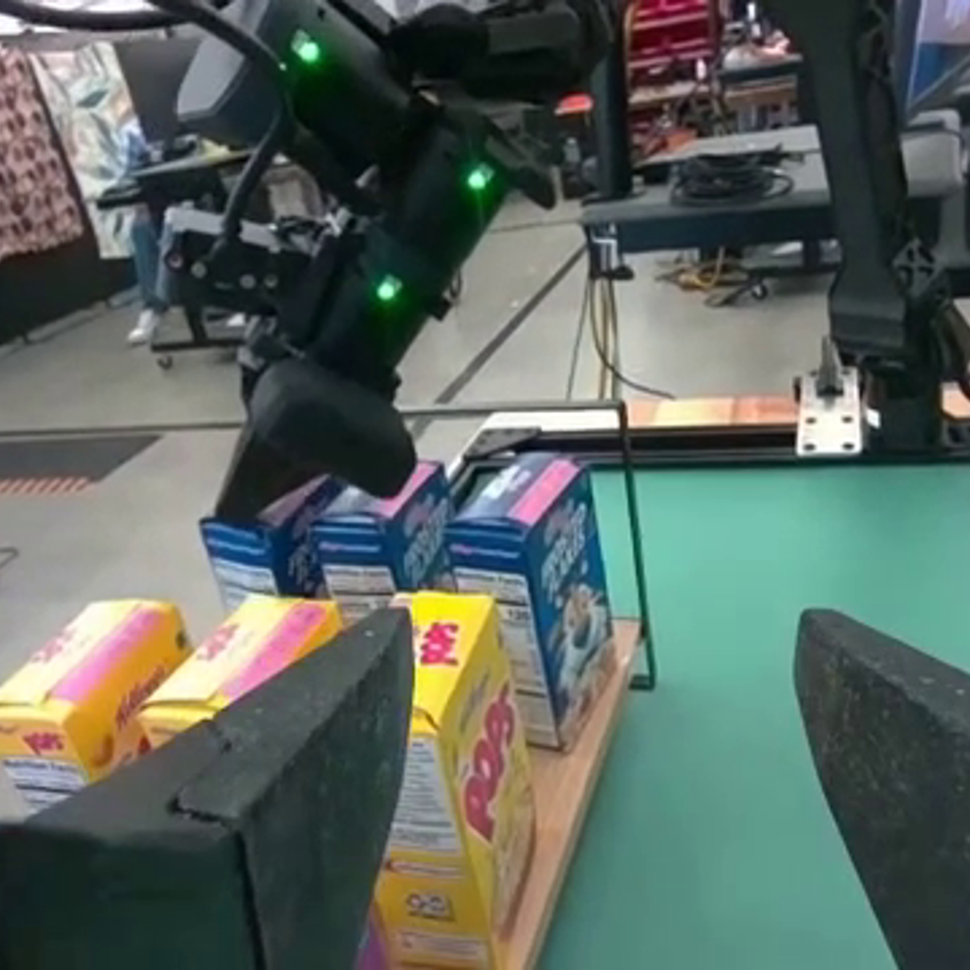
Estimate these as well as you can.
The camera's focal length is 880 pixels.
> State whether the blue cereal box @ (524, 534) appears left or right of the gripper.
Left
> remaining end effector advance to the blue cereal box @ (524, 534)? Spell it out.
Twenty-four centimetres
